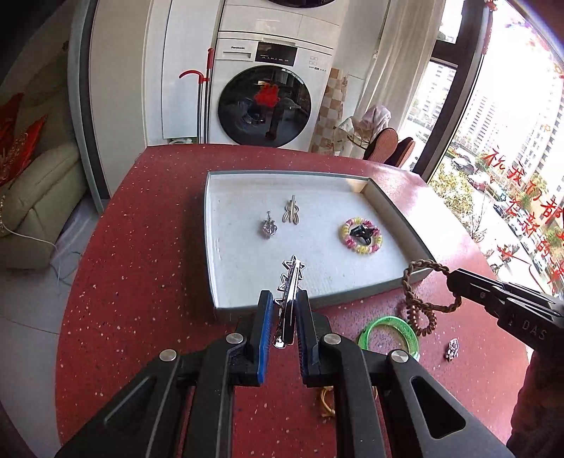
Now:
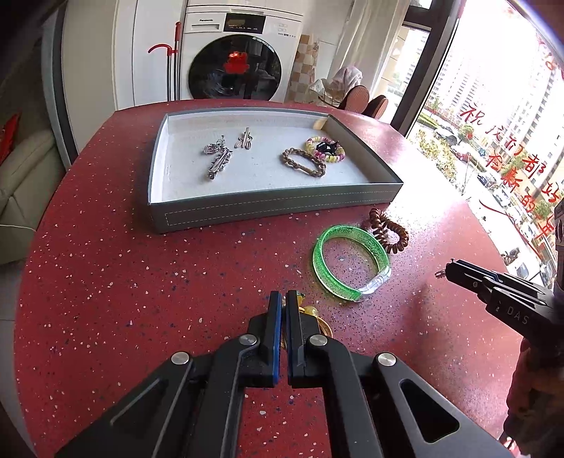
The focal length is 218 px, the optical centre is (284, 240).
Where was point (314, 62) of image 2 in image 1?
[343, 98]
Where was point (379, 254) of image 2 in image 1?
[411, 339]
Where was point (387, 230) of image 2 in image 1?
[419, 314]
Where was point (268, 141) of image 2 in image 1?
[314, 212]
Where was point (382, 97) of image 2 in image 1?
[410, 139]
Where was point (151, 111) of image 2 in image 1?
[187, 155]
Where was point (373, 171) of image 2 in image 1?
[409, 246]
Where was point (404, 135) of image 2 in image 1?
[428, 178]
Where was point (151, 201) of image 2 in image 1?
[215, 301]
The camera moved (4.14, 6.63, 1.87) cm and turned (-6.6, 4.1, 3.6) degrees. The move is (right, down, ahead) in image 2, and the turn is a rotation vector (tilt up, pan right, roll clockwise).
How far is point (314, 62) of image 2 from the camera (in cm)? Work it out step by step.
In image 1: (343, 98)
Lens distortion: too large to triangulate
Depth by eye ≈ 97.9 cm
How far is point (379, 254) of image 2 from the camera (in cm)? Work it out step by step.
In image 1: (411, 339)
Lens distortion: too large to triangulate
Depth by eye ≈ 20.0 cm
